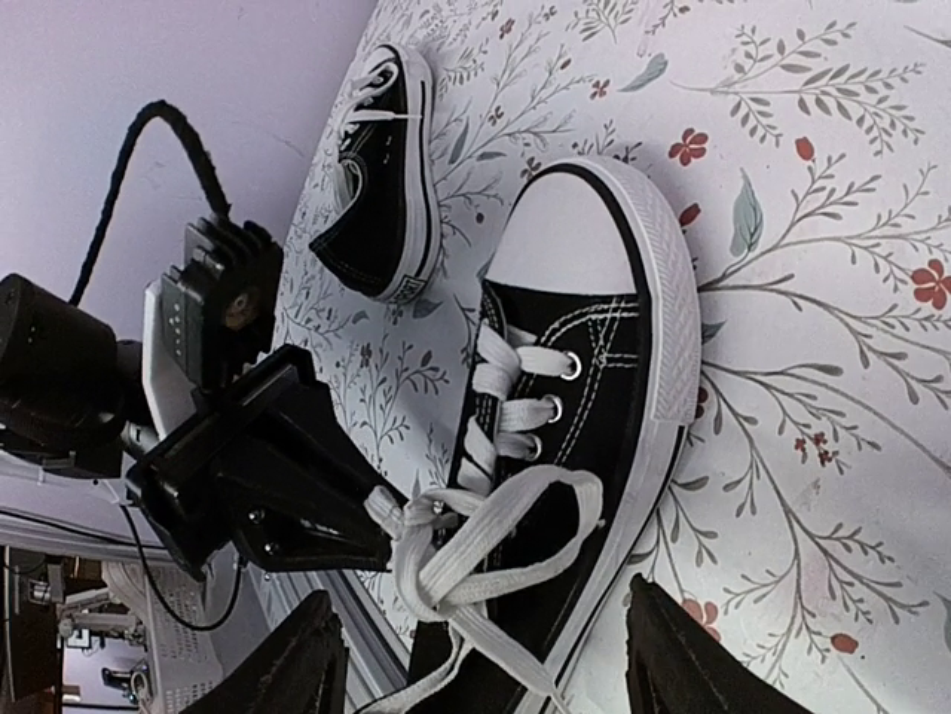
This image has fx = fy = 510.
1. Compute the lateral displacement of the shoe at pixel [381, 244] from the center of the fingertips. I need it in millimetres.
56 mm to the left
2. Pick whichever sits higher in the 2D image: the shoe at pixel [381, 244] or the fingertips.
The shoe at pixel [381, 244]
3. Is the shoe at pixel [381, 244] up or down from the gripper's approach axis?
Up
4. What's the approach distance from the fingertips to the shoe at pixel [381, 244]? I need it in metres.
About 0.222 m
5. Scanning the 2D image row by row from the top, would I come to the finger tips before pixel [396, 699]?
Yes
